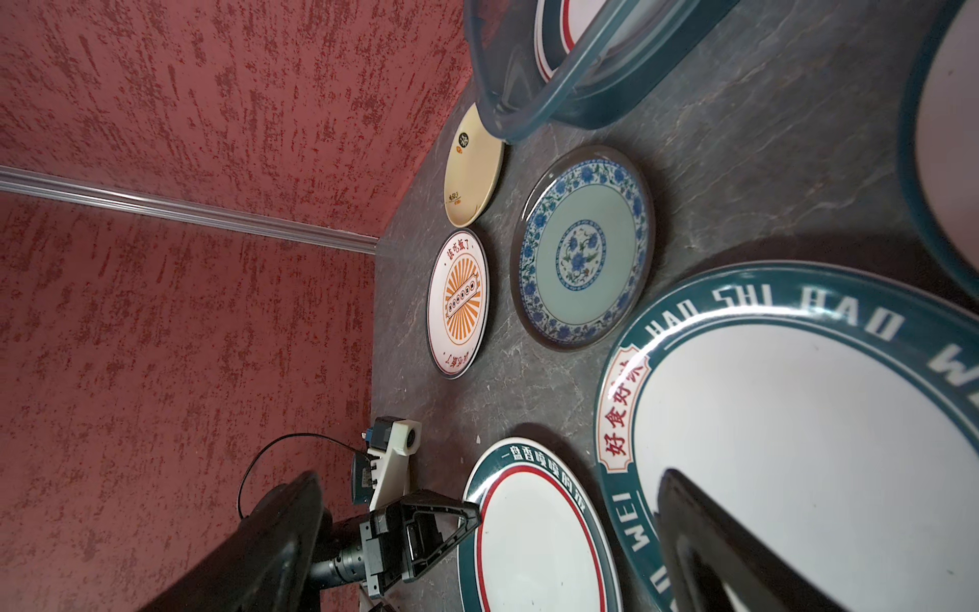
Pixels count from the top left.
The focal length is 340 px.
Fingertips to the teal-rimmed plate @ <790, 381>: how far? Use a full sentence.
Measured at the fingertips, my distance to the teal-rimmed plate @ <790, 381> is 15.4 centimetres.
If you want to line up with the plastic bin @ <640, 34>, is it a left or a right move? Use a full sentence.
The lateral correction needed for the plastic bin @ <640, 34> is to the right.
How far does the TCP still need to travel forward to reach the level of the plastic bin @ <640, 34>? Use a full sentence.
The along-axis distance from the fingertips to the plastic bin @ <640, 34> works out to 19.9 centimetres.
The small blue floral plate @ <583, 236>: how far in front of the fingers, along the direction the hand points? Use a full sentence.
In the pointing direction, the distance still to close between the jaws and the small blue floral plate @ <583, 236> is 20.7 centimetres.
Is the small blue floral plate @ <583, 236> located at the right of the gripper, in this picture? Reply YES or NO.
YES
